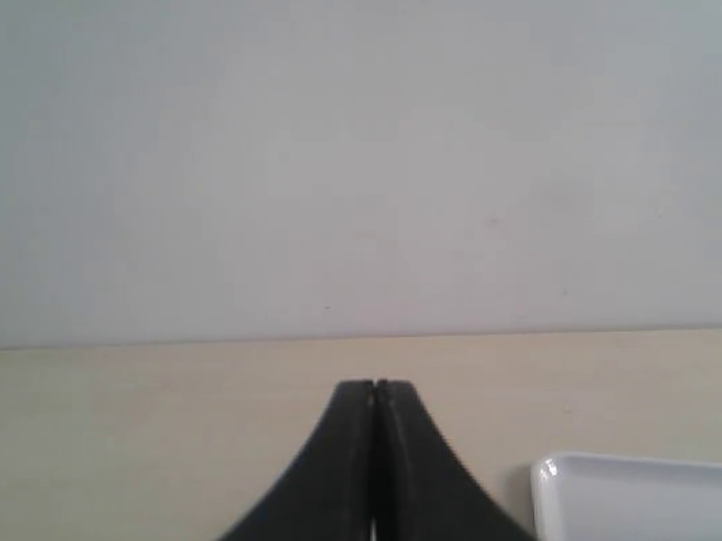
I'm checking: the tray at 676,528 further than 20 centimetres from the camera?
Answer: yes
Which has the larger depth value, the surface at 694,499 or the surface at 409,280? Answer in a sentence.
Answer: Checking the surface at 694,499 against the surface at 409,280, the farther from the camera turns out to be the surface at 409,280.
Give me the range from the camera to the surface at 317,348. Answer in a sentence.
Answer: Along the camera's viewing axis, the surface at 317,348 is 69.3 centimetres out.
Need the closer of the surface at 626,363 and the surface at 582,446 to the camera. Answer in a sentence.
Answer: Between the surface at 582,446 and the surface at 626,363, the nearer to the camera turns out to be the surface at 582,446.
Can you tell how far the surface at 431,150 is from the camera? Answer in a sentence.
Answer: Measured from the camera, the surface at 431,150 is 63.3 centimetres away.
